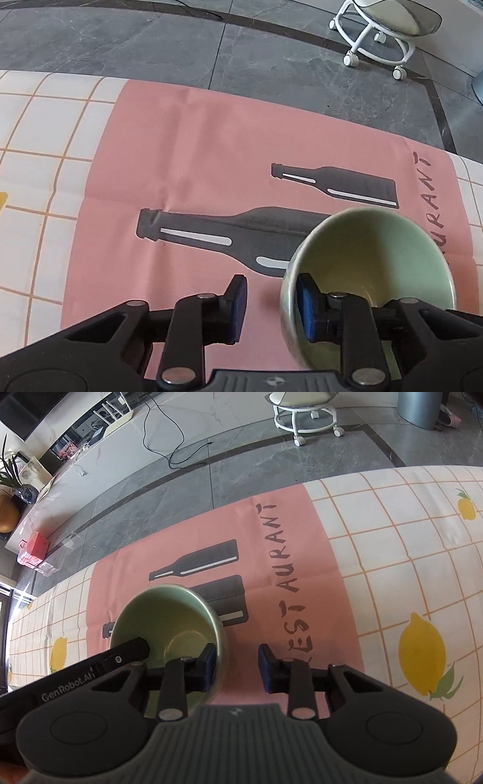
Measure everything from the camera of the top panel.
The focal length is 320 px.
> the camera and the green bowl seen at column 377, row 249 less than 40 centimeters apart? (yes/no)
Yes
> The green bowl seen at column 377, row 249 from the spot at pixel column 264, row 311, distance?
70 millimeters
